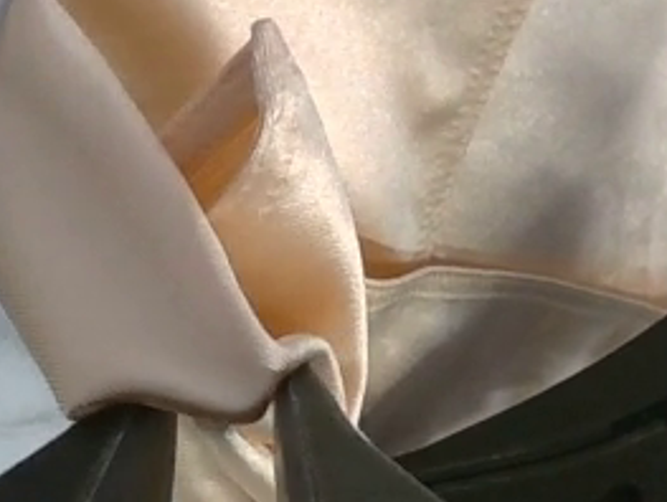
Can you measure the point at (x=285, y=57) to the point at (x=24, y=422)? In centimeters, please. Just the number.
8

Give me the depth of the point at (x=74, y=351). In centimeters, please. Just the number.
13

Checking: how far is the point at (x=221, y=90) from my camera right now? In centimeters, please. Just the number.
14

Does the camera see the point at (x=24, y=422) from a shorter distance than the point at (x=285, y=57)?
No.

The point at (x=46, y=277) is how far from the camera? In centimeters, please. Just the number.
13

